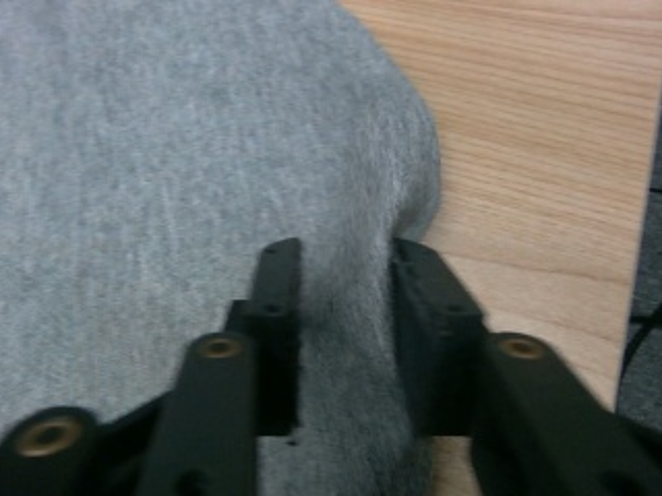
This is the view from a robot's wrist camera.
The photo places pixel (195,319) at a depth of 9.2 centimetres.
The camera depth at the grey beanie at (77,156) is 12.4 centimetres.
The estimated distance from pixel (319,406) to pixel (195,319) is 3.1 centimetres.
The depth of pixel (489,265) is 11.7 centimetres.
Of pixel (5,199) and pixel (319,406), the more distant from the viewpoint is pixel (5,199).
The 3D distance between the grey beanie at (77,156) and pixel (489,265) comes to 11.7 centimetres.
